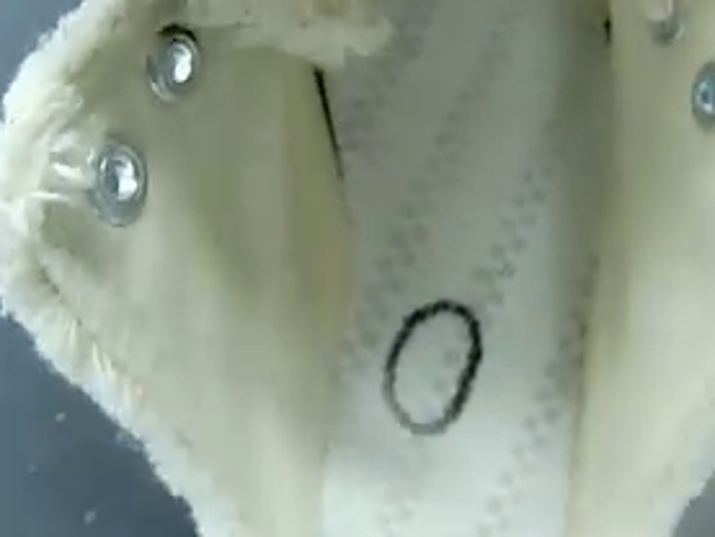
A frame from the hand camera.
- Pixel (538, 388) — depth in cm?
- About 12.4 cm from the camera.
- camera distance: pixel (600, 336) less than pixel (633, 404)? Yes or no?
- No.
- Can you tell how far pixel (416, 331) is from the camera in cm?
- It's roughly 12.9 cm from the lens.
